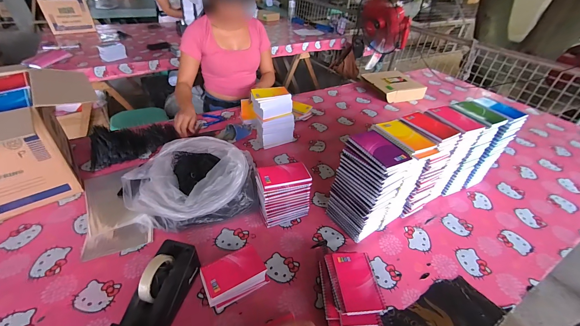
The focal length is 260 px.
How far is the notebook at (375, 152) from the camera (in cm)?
60.2
